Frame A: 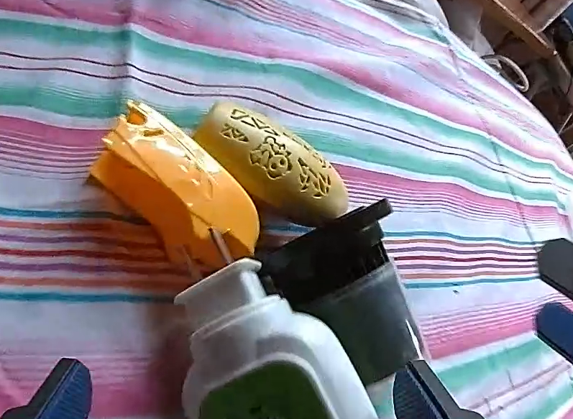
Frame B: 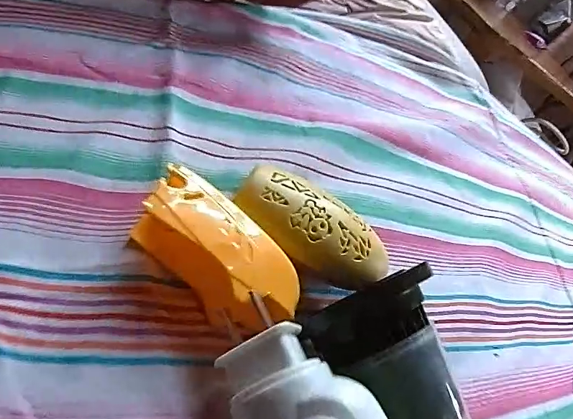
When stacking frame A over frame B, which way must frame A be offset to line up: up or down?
down

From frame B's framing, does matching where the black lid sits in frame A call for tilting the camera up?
no

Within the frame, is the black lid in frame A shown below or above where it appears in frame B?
above

